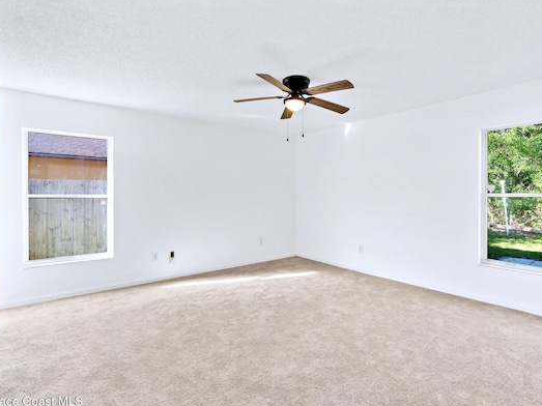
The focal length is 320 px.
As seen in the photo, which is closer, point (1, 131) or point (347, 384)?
point (347, 384)

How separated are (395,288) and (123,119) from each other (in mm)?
4270

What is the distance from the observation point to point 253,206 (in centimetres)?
569

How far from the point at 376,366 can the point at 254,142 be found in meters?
4.19

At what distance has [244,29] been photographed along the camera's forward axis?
224 centimetres

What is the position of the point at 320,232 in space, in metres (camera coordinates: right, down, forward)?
(0.91, 0.54, 5.79)

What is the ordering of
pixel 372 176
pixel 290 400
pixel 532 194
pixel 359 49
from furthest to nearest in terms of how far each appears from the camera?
pixel 372 176 > pixel 532 194 > pixel 359 49 > pixel 290 400

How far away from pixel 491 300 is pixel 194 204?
409 cm

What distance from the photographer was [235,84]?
334cm

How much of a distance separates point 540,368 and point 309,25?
291 cm

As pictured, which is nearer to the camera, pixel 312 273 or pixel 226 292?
pixel 226 292

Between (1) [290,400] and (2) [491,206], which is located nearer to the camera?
(1) [290,400]

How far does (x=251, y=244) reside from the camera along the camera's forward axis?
567cm

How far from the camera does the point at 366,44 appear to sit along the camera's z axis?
8.02ft

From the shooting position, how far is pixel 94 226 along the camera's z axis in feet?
14.0

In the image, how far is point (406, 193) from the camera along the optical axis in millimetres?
4436

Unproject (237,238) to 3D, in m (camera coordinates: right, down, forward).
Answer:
(-0.57, 0.62, 5.49)

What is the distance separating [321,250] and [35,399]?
14.7 feet

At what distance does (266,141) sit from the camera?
5.82 metres

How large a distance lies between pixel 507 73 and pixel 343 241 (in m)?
3.19

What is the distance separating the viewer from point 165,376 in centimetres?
219

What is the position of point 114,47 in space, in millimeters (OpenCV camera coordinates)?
(-1242, -1238, 2522)

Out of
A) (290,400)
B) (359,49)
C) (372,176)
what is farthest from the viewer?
(372,176)
